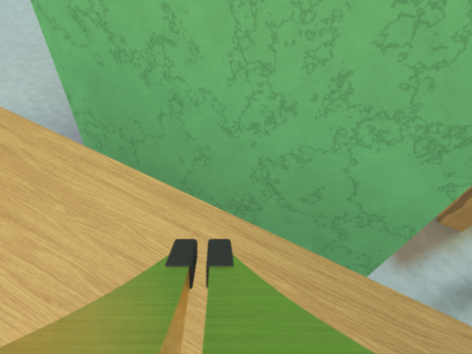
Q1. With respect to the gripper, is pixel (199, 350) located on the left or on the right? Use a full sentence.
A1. Pixel (199, 350) lies to the gripper's left.

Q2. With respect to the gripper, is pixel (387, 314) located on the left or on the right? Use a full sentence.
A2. Pixel (387, 314) lies to the gripper's right.

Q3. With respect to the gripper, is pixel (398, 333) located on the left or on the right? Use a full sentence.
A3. Pixel (398, 333) lies to the gripper's right.

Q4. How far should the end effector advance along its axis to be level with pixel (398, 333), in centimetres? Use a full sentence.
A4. In the pointing direction, the distance still to close between the jaws and pixel (398, 333) is 17.3 centimetres.

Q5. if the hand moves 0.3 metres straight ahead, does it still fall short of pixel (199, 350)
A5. no

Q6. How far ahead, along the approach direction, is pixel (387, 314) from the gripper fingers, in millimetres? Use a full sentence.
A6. The axial distance from the jaws to pixel (387, 314) is 191 millimetres.

